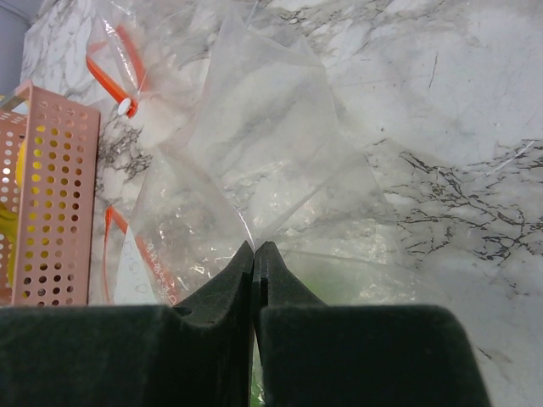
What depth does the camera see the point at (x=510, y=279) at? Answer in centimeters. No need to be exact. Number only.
16
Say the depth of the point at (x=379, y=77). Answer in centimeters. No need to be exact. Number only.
21
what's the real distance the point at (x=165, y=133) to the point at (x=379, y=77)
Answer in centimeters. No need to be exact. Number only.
23
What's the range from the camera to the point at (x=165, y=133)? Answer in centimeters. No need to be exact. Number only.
35
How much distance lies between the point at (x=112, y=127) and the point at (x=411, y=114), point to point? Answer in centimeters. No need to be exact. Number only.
37
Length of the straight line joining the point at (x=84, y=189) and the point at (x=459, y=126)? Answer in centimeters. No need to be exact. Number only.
43
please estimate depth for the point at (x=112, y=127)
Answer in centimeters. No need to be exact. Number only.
43
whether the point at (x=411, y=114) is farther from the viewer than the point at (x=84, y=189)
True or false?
false
